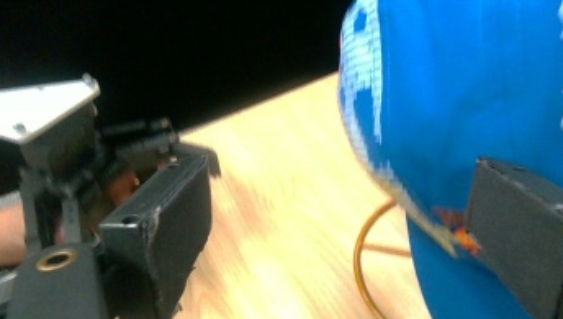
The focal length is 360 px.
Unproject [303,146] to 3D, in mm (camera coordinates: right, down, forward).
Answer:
(28, -16, 439)

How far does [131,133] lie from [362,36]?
0.222 m

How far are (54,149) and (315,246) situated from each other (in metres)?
0.216

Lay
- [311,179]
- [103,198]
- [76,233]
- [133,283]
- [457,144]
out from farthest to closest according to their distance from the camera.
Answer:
[311,179] > [103,198] > [76,233] > [457,144] > [133,283]

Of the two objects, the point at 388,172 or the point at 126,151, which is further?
the point at 126,151

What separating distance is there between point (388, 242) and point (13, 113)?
0.294m

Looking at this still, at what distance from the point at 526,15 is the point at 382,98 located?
5.6 centimetres

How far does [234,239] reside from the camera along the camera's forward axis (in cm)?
34.7

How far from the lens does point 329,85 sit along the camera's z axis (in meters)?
0.540

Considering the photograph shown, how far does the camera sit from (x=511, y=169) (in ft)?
0.272

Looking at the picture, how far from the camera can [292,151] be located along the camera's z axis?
43.6 centimetres

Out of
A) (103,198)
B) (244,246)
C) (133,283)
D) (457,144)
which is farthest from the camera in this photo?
(244,246)

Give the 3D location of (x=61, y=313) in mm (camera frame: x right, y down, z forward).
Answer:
(-32, 22, 53)

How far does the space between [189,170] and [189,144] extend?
214mm

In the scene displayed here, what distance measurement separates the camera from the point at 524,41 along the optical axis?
102 millimetres

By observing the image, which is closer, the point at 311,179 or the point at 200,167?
the point at 200,167

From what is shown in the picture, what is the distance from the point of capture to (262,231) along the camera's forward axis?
0.347 meters

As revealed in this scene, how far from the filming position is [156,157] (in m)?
0.295

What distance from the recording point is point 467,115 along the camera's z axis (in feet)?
0.383

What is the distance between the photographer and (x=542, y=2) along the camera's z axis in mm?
99

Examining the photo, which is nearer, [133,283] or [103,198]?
[133,283]

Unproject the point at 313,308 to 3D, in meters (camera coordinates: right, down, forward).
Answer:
(0.025, 0.117, 0.278)

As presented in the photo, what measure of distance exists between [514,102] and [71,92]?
27.1cm
